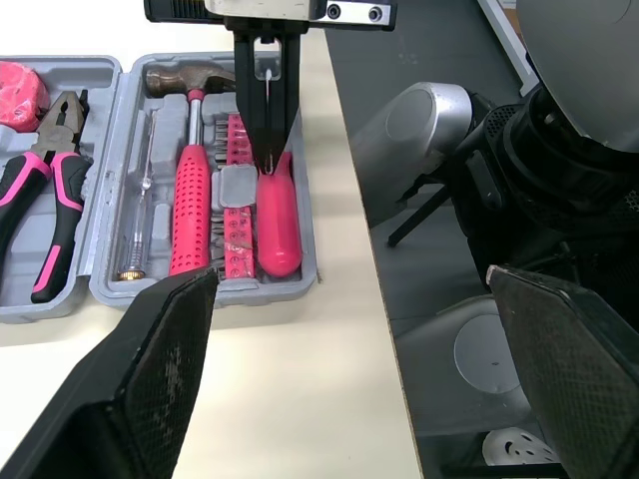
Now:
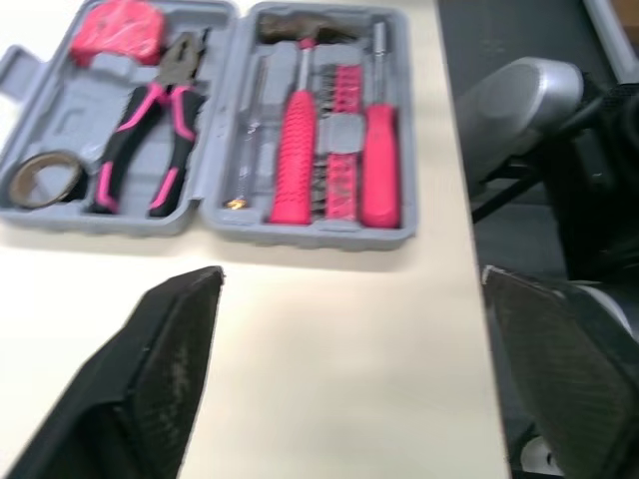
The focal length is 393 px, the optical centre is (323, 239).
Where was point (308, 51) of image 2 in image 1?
[197, 102]
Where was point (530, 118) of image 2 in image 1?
[430, 140]
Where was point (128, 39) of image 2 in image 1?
[1, 105]
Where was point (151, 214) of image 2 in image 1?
[34, 298]
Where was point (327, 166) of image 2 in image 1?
[223, 222]
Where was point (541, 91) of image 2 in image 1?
[436, 114]
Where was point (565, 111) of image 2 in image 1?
[460, 131]
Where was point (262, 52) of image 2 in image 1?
[150, 106]
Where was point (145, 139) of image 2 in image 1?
[25, 213]
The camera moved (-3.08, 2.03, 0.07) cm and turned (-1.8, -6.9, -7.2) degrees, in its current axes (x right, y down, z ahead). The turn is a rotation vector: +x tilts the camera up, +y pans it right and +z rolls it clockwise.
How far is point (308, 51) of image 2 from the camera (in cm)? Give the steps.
Match in image 1: (197, 102)
Lens distortion: small
With the camera's turn undone = (197, 102) rotated by (1.8, 6.9, 7.2) degrees = (265, 80)
Disparity in x = 265 - 308 = -43 px
Pixels from centre = 265 - 323 = -58 px
Depth = (focal length · move right - pixels from centre · move ahead) / disparity = (393 · (-3.08) - (-58) · 0.07) / (-43) = (-1210.44 - (-4.06)) / (-43) = -1206.38 / (-43) = 28.1 cm
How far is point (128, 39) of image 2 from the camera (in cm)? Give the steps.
Match in image 1: (1, 105)
Lens distortion: too large to triangulate
Estimated depth ≈ 27.2 cm
